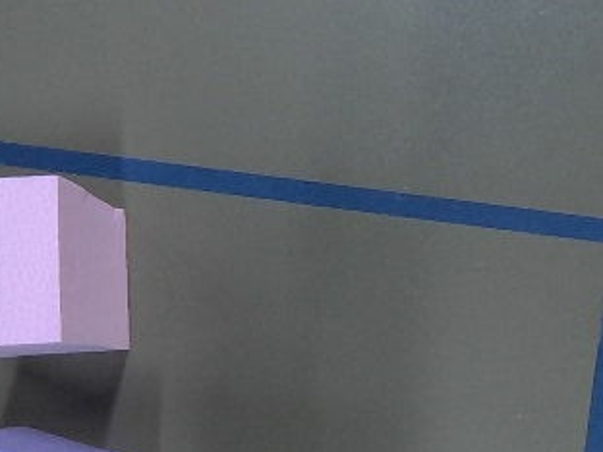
Q1. the depth at point [192, 369]?
[a] 38.2 cm
[b] 8.5 cm
[c] 14.1 cm
[d] 23.2 cm
A1. a

Q2. Work out how far point [265, 190] is from the camera's viewpoint.
[a] 79.2 cm
[b] 38.8 cm
A2. b

Q3. Give me the depth of point [250, 143].
[a] 66.3 cm
[b] 39.2 cm
A3. b

Q4. What is the distance between the camera and point [594, 232]?
[a] 54.0 cm
[b] 36.1 cm
[c] 120.9 cm
[d] 80.8 cm
A4. b

Q5. Distance of point [174, 232] from the lens?
[a] 39.2 cm
[b] 22.8 cm
[c] 13.3 cm
[d] 7.8 cm
A5. a

Q6. Is point [310, 418] out past 49 cm from the camera?
[a] No
[b] Yes
A6. a

Q7. What is the Euclidean distance between point [310, 418] and point [594, 232]?
[a] 44.9 cm
[b] 14.2 cm
[c] 25.2 cm
[d] 8.0 cm
A7. b

Q8. In three-dimensional space, how far apart are point [174, 232] and point [250, 143]?
[a] 5.0 cm
[b] 3.3 cm
[c] 11.1 cm
[d] 7.4 cm
A8. a

